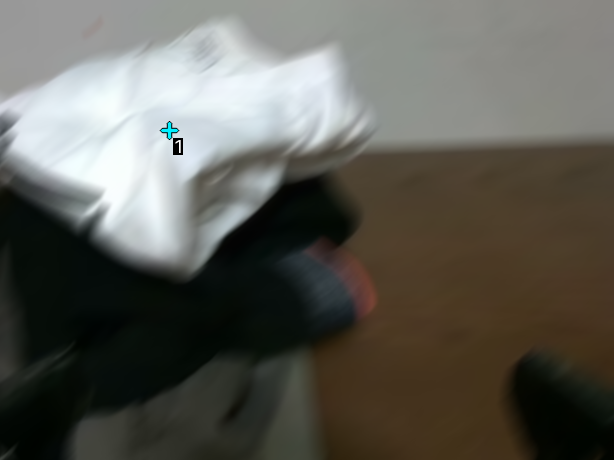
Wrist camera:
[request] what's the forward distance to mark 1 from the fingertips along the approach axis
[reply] Around 14.6 centimetres to go.
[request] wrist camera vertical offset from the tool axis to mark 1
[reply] You need 1.2 centimetres up.
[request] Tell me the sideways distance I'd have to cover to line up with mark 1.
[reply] Roughly 6.2 centimetres left.
